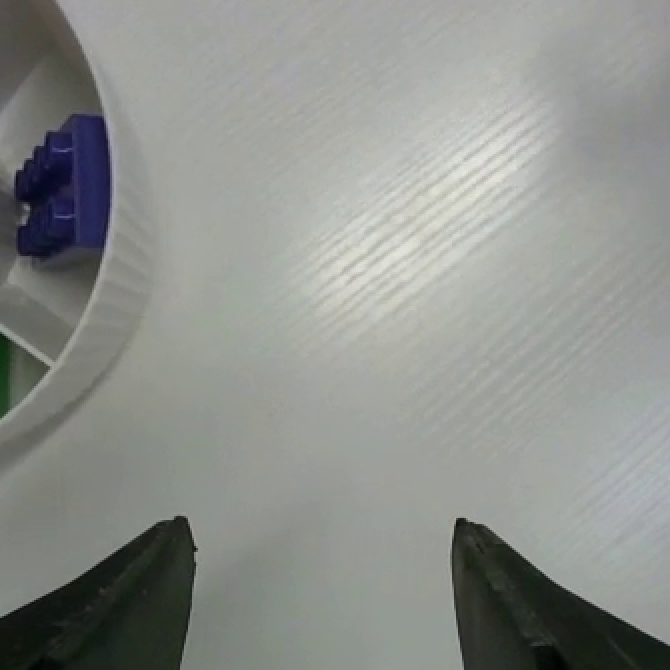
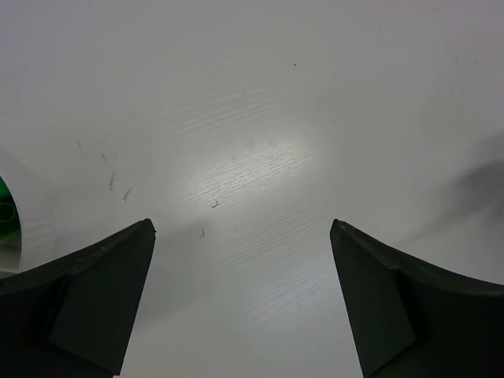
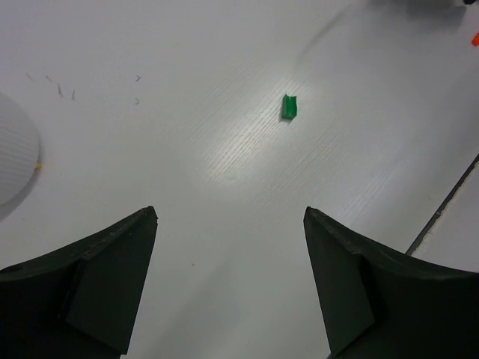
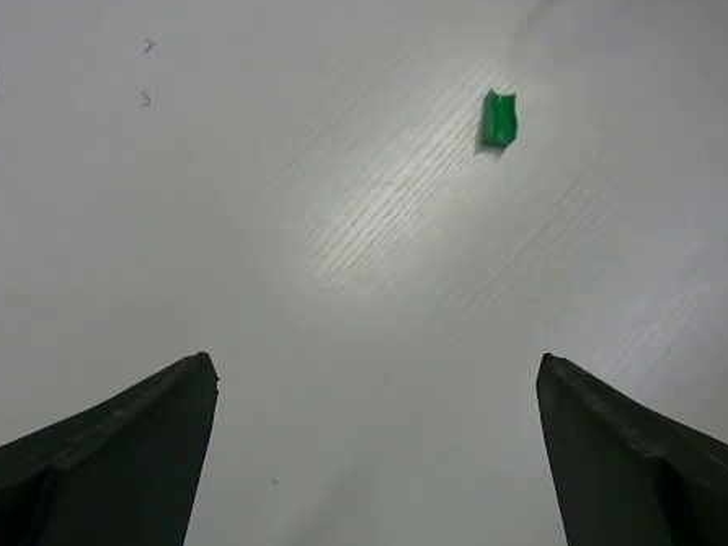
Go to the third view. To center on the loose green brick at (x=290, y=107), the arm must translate right.
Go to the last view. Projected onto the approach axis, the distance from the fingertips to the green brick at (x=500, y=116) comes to 24cm.
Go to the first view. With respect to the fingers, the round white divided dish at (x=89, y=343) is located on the left.
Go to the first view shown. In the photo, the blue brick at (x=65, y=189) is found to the left of the gripper.
